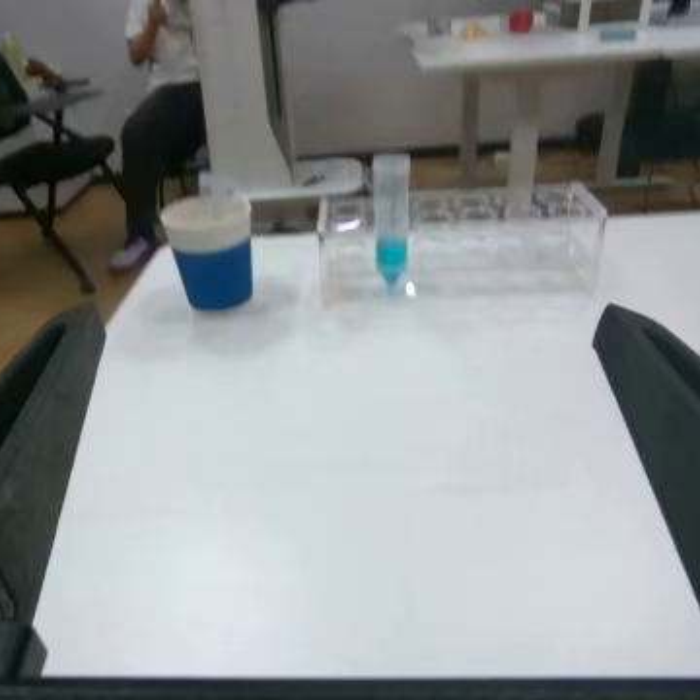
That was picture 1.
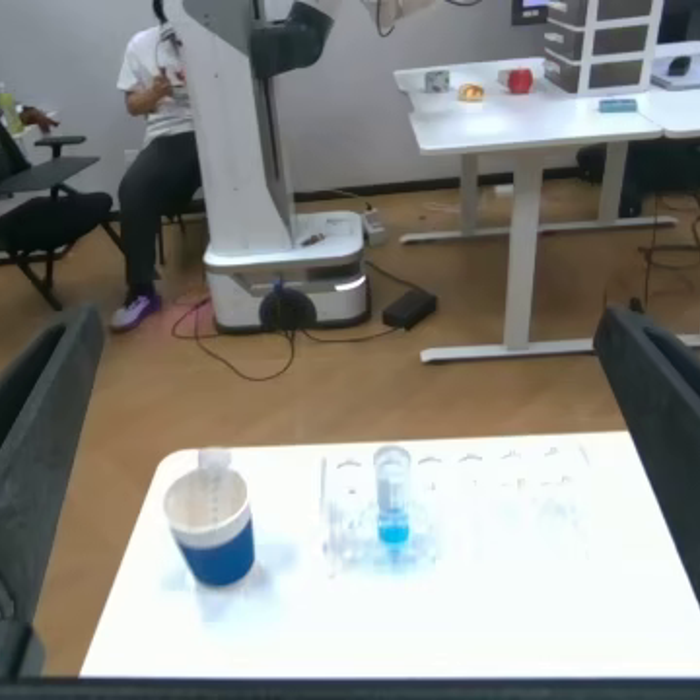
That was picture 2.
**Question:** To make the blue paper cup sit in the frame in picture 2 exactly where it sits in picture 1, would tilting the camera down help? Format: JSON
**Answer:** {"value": "yes"}

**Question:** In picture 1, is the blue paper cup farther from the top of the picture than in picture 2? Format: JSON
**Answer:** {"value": "no"}

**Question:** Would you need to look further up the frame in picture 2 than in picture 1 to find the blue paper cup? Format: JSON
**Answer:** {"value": "no"}

